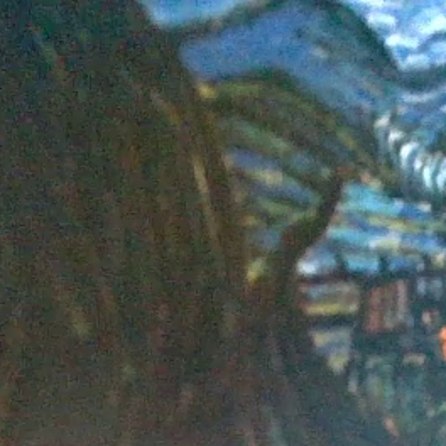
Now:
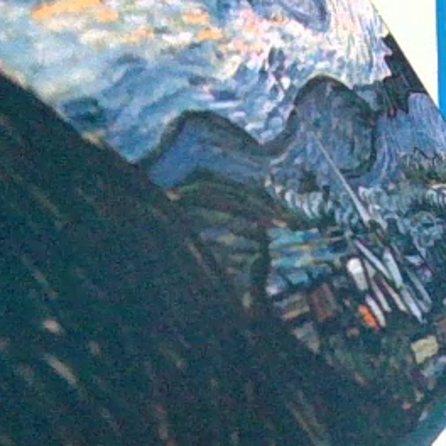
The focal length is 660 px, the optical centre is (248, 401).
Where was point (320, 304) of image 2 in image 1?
moved
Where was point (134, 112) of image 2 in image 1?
out of view
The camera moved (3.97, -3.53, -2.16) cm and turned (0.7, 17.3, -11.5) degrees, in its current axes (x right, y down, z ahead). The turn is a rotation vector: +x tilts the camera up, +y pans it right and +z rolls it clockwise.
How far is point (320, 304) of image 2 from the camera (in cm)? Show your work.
Match in image 1: it moved, so can't triangulate
Estimated depth ≈ 7.1 cm
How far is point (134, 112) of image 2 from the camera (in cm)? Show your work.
Match in image 1: out of view, so can't triangulate
Estimated depth ≈ 6.4 cm
